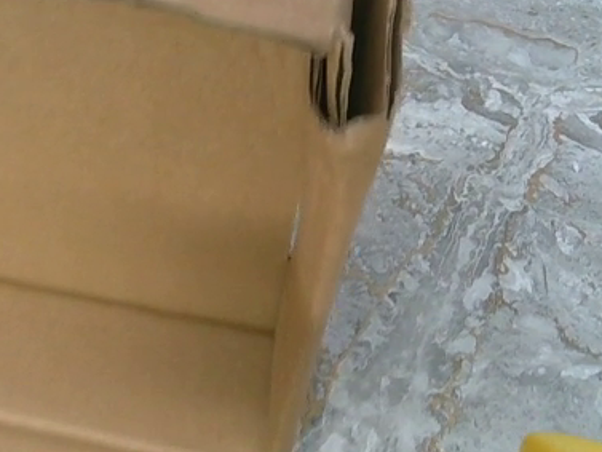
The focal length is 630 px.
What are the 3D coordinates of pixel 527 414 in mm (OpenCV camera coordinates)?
(79, 66, 225)

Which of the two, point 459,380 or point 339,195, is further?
point 459,380

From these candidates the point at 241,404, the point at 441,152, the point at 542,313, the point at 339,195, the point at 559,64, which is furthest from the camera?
the point at 559,64

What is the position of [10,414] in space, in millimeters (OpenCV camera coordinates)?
(-101, 66, 208)

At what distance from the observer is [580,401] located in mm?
228

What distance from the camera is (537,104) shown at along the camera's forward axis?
28.2cm

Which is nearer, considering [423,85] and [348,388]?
[348,388]

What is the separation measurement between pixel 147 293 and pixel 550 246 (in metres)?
0.157

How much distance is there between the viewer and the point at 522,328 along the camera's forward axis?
0.238 m

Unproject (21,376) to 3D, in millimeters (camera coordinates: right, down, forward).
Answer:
(-100, 54, 213)

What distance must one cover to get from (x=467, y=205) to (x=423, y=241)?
2.5cm

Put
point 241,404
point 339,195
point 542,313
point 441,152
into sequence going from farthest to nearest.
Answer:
1. point 441,152
2. point 542,313
3. point 241,404
4. point 339,195

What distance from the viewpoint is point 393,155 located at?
0.876 feet

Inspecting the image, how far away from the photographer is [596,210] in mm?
261

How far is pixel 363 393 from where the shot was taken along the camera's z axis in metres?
0.225

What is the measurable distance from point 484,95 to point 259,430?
17.4cm

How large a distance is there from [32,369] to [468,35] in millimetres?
237

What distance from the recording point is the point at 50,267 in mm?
213

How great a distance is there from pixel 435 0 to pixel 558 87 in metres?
0.070

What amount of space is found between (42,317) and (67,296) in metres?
0.012

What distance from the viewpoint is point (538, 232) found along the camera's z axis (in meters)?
0.255

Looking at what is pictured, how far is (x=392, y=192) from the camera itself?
0.852ft
